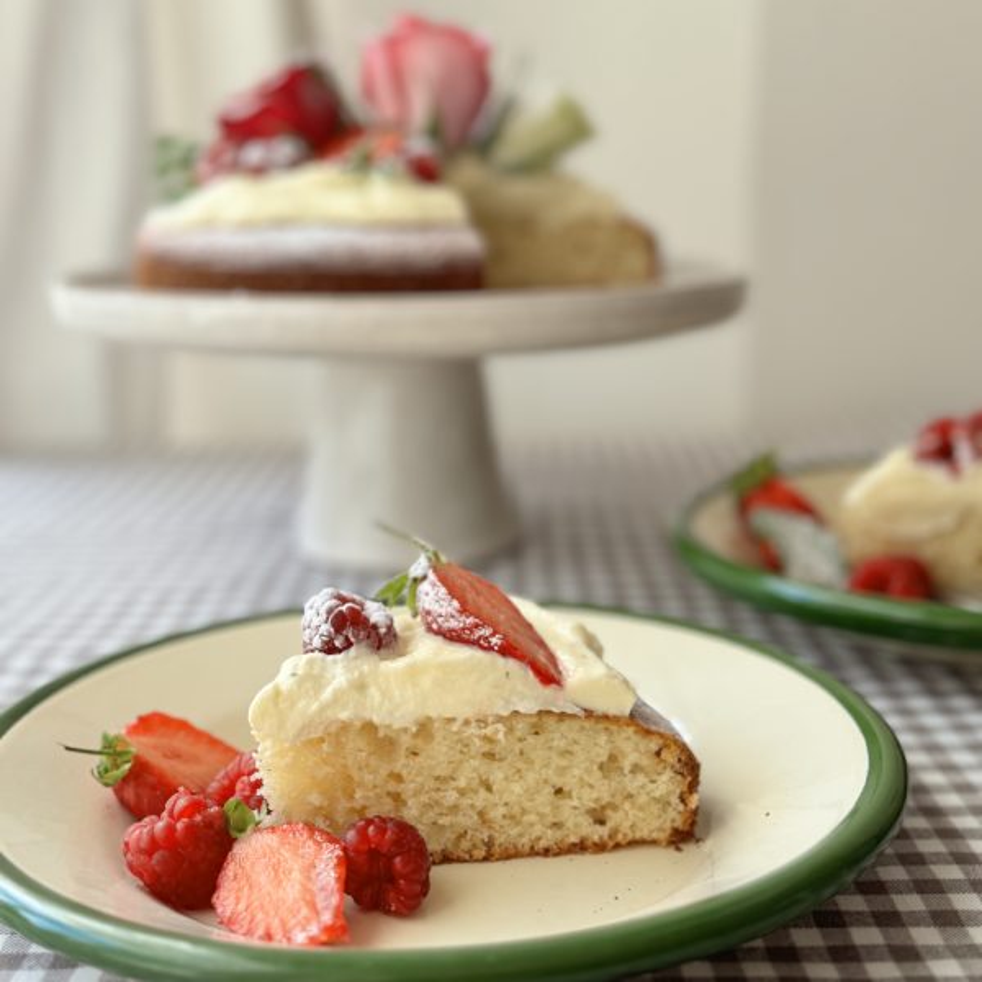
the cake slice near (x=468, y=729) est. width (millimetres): 65
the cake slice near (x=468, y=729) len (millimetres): 106
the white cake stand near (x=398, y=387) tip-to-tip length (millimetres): 255
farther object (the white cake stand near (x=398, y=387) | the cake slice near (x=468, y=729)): white cake stand
